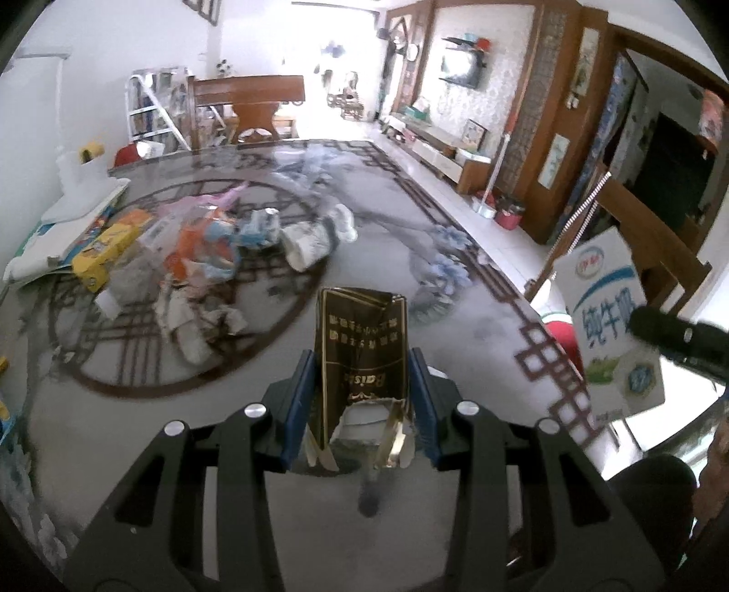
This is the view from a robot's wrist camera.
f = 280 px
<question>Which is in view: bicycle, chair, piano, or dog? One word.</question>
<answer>Chair</answer>
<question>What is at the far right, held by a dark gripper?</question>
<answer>It is a white carton or packet with blue Chinese characters on it.</answer>
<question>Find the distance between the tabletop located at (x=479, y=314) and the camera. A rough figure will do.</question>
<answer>About 31 cm.</answer>
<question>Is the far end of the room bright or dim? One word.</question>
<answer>Bright</answer>
